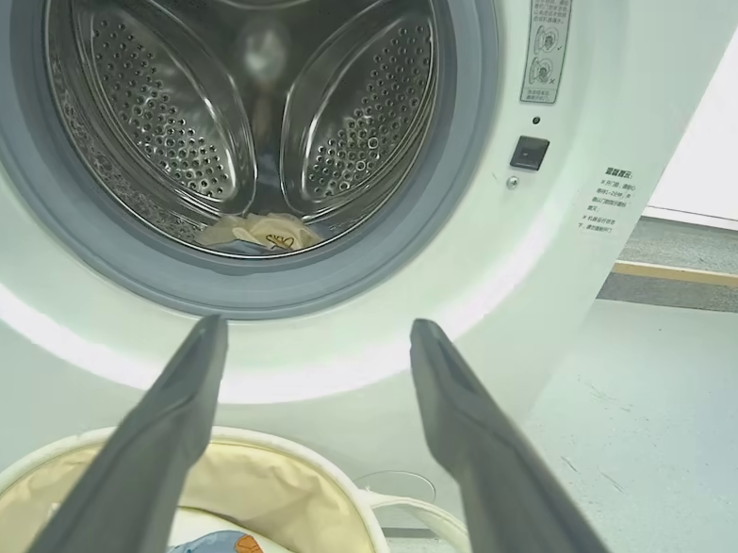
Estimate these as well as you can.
Distance of the spot at [721, 375] from the lens? Tell me briefly.
The scene depth at the spot at [721, 375] is 41.3 inches.
Figure out whether the spot at [666, 105] or the spot at [296, 381] is nearer the camera. Answer in a sentence.
Comparing how far the spot at [296, 381] and the spot at [666, 105] are from the camera, the nearer is the spot at [666, 105].
How far is the spot at [351, 527] from where the picture was taken? Answer in a sentence.
The camera sees the spot at [351, 527] at a depth of 15.4 inches.
How far back from the lens is the spot at [386, 503]? Answer in a sentence.
The spot at [386, 503] has a depth from the camera of 17.1 inches.
Tell me the distance from the viewpoint to the spot at [729, 138]. Answer in a sentence.
From where the picture was taken, the spot at [729, 138] is about 55.3 inches away.
